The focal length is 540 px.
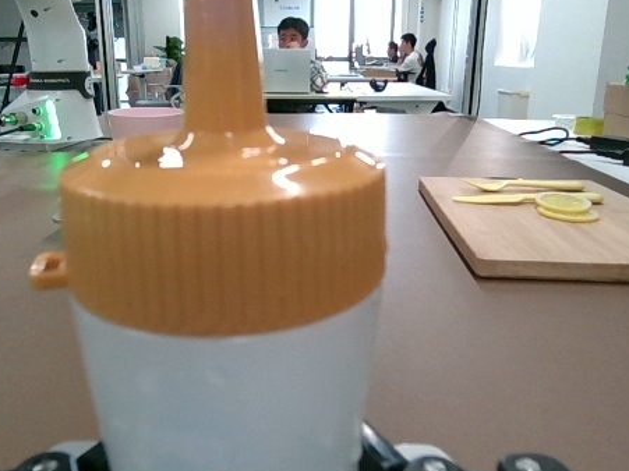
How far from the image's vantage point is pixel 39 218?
59.4 cm

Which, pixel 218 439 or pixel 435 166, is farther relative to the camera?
pixel 435 166

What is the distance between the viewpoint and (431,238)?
55.2cm

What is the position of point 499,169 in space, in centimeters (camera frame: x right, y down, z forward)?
(30.9, -11.1, 90.9)

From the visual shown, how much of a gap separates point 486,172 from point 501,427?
668 mm

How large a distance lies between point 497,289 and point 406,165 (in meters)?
0.533

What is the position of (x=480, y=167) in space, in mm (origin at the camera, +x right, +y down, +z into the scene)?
(280, -115, 920)

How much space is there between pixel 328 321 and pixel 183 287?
0.022 m

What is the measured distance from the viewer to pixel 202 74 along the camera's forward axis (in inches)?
3.12

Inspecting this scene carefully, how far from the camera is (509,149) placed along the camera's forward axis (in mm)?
1106

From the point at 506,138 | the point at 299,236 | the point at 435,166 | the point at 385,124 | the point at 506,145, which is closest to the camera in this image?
the point at 299,236

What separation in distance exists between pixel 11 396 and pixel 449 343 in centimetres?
25.6

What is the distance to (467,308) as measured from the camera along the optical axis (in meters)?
0.400

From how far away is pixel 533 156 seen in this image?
40.76 inches

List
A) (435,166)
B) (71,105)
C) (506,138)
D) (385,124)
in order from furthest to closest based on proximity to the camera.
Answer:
(385,124), (506,138), (71,105), (435,166)

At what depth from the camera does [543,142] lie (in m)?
1.238

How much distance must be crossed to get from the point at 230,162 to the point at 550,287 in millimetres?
419

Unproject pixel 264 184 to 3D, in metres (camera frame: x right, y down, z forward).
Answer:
(-0.007, -0.007, 0.072)

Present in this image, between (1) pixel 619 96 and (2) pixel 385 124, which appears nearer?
(1) pixel 619 96

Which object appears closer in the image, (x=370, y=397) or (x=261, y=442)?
(x=261, y=442)

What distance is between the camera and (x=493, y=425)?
0.893ft

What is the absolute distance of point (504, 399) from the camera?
11.53 inches

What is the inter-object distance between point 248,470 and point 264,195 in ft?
0.141
